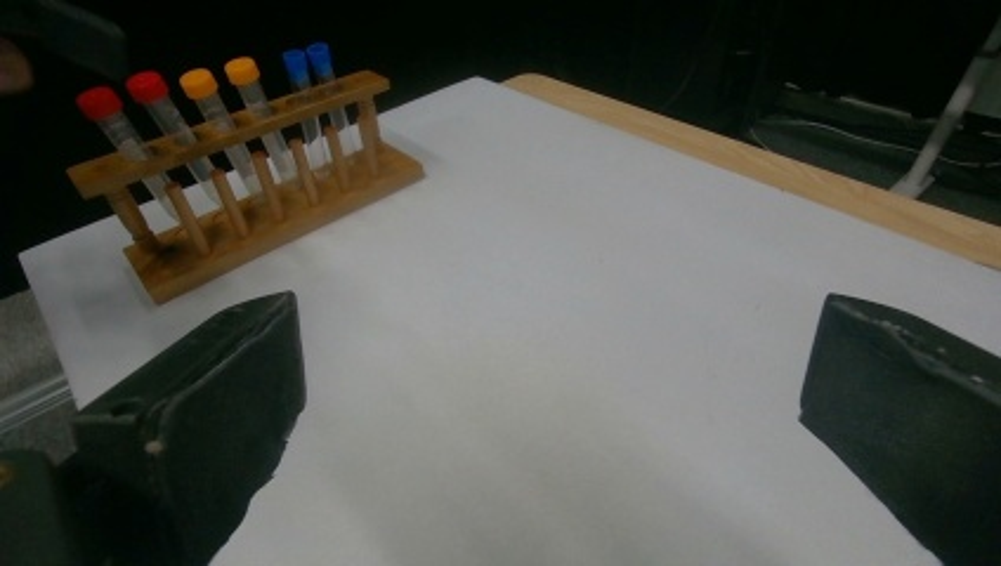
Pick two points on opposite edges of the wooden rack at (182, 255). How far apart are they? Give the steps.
Real span ≈ 20.6 cm
Edge pixels: (128, 230), (379, 132)
Span in pixels = √((379 − 128)² + (230 − 132)²) = 269 px
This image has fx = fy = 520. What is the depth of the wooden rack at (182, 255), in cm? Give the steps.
Distance = focal length × real span ÷ span in pixels = 520 × 20.6 ÷ 269 = 39.8 cm
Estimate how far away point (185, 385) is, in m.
0.064
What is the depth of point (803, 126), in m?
1.791
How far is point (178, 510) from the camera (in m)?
0.060
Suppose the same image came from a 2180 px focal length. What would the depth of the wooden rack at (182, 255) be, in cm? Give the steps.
Distance = focal length × real span ÷ span in pixels = 2180 × 20.6 ÷ 269 = 166.9 cm
